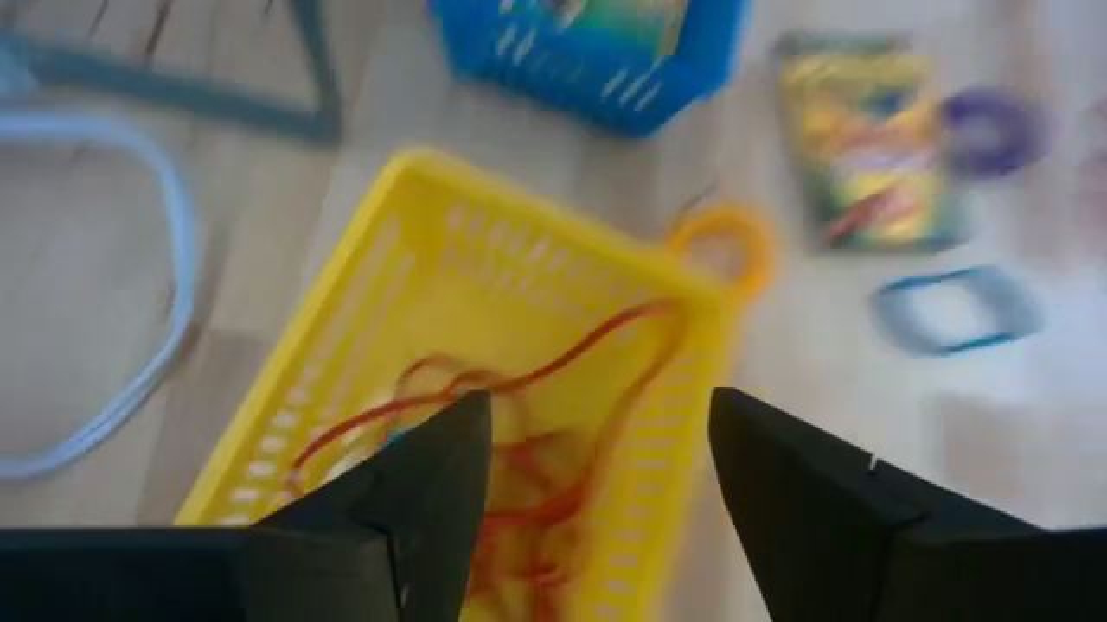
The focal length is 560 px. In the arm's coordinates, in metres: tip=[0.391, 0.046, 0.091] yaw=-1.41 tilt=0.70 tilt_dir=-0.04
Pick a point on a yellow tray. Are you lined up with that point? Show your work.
Yellow tray: pixel (471, 275)
Spot straight below the gripper: (543, 457)
Gap right in the image ~ -0.028 m
Gap up in the image ~ 0.063 m
Image right, in the arm's axes = (cos(yaw), sin(yaw)) = (cos(-1.41), sin(-1.41)) = (0.160, -0.987)
Image up, in the arm's axes = (-sin(yaw), cos(yaw)) = (0.987, 0.160)
Move = gap right * image right + gap up * image up = -0.028 * (0.160, -0.987) + 0.063 * (0.987, 0.160) = (0.058, 0.038) m
Goal = tip + move = (0.391, 0.046) + (0.058, 0.038) = (0.449, 0.084) m
Distance to move = sqrt(0.058**2 + 0.038**2) = 0.069 m
Lined up (within 0.02 m)? 0.069 >= 0.02, so no
